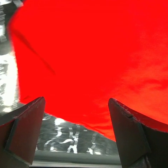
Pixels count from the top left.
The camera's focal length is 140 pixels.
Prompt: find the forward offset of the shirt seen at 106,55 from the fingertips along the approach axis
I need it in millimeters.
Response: roughly 105 mm

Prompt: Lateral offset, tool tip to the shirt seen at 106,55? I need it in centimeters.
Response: right by 4.8 cm

